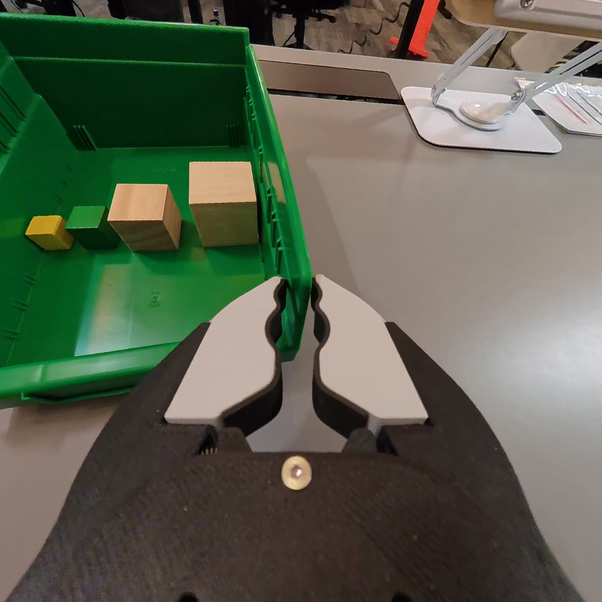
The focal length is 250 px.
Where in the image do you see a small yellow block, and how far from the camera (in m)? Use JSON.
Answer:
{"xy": [49, 232], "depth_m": 0.201}

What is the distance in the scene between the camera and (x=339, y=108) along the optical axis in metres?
0.384

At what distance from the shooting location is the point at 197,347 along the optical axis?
8.5 centimetres

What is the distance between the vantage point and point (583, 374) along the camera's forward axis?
21.2 centimetres

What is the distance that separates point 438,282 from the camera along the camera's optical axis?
0.803 feet

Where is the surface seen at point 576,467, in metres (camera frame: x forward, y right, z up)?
(0.178, 0.194, -0.117)

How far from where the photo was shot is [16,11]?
1848mm

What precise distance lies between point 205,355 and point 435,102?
0.522 metres

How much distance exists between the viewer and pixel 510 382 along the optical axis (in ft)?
0.665

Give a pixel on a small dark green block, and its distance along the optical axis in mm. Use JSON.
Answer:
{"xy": [91, 226], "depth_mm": 203}

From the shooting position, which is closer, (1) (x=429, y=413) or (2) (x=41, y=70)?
(1) (x=429, y=413)

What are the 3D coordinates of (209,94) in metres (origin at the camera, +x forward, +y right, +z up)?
(0.257, -0.093, 0.210)

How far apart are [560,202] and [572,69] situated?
0.603 feet

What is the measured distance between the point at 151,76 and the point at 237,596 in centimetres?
35.3

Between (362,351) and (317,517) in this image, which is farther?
(362,351)

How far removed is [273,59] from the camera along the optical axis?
0.442 meters

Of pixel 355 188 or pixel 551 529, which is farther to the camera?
pixel 355 188

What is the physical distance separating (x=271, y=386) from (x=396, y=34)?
386.7 centimetres

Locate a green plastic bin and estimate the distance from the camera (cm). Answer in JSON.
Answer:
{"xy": [286, 208], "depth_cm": 13.8}

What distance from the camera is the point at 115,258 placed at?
0.723 ft
